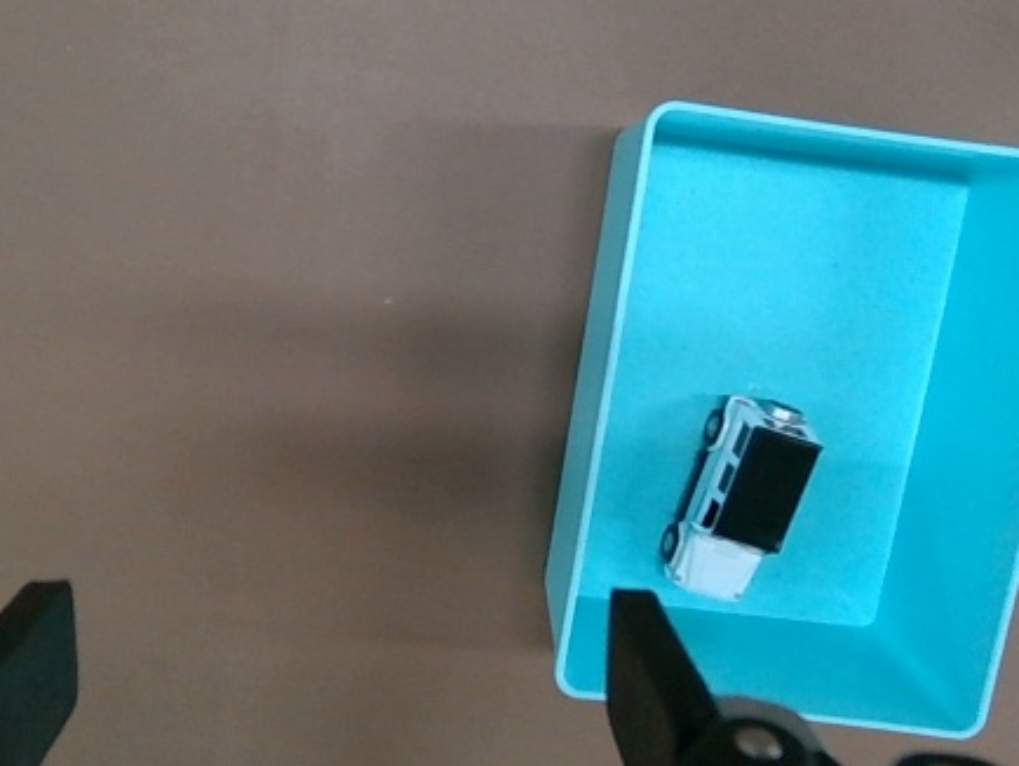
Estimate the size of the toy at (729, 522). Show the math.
Actual size: about 12.6 cm
Endpoints: (703, 593), (776, 402)
Size in pixels = sqrt((776 - 703)^2 + (593 - 402)^2) = 204 px
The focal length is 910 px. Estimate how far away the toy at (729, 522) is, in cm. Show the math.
Distance = focal length * actual size / size in pixels = 910 * 12.6 / 204 = 56.2 cm
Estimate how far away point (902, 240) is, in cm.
55.4
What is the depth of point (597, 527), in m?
0.578
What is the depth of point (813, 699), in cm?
51.2
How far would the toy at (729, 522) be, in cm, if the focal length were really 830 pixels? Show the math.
Distance = focal length * actual size / size in pixels = 830 * 12.6 / 204 = 51.3 cm
